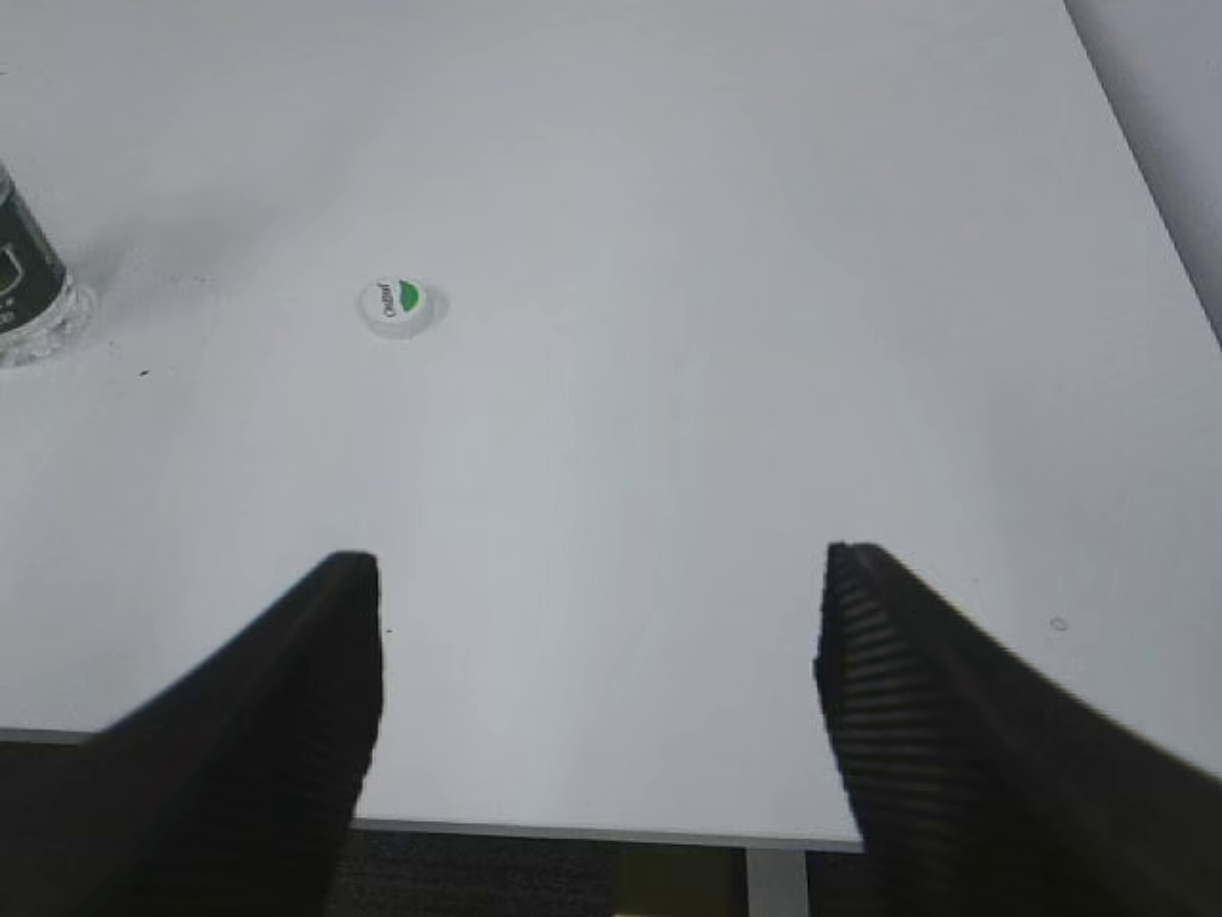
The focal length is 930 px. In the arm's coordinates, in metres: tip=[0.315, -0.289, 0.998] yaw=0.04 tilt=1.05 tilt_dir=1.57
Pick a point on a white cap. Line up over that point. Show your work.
White cap: at (396, 306)
Spot straight below the gripper: (556, 914)
Gap right in the picture: about -0.079 m
Gap up in the picture: about 0.257 m
Picture right, in the arm's axes = (cos(yaw), sin(yaw)) = (cos(0.04), sin(0.04)) = (0.999, 0.040)
Picture up, in the arm's axes = (-sin(yaw), cos(yaw)) = (-0.040, 0.999)
Move = gap right * picture right + gap up * picture up = -0.079 * (0.999, 0.040) + 0.257 * (-0.040, 0.999) = (-0.089, 0.254) m
Goal = tip + move = (0.315, -0.289) + (-0.089, 0.254) = (0.226, -0.035) m
Distance to move = sqrt((-0.089)^2 + 0.254^2) = 0.269 m
Lined up before the move (within 0.02 m)? 0.269 >= 0.02, so no
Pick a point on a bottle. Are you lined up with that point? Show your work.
Bottle: at (44, 306)
Spot straight below the gripper: (556, 914)
Gap right in the picture: about -0.229 m
Gap up in the picture: about 0.240 m
Picture right, in the arm's axes = (cos(yaw), sin(yaw)) = (cos(0.04), sin(0.04)) = (0.999, 0.040)
Picture up, in the arm's axes = (-sin(yaw), cos(yaw)) = (-0.040, 0.999)
Move = gap right * picture right + gap up * picture up = -0.229 * (0.999, 0.040) + 0.240 * (-0.040, 0.999) = (-0.238, 0.231) m
Goal = tip + move = (0.315, -0.289) + (-0.238, 0.231) = (0.077, -0.058) m
Distance to move = sqrt((-0.238)^2 + 0.231^2) = 0.332 m
Lined up (within 0.02 m)? 0.332 >= 0.02, so no
